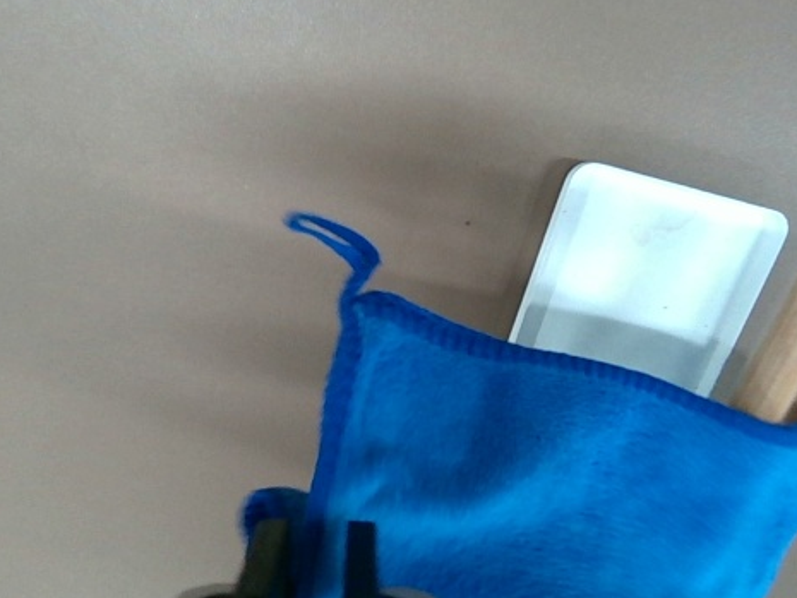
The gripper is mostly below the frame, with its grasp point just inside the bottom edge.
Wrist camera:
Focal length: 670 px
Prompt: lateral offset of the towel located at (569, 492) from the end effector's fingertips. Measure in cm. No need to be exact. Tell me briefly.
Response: Roughly 7 cm to the right for the towel.

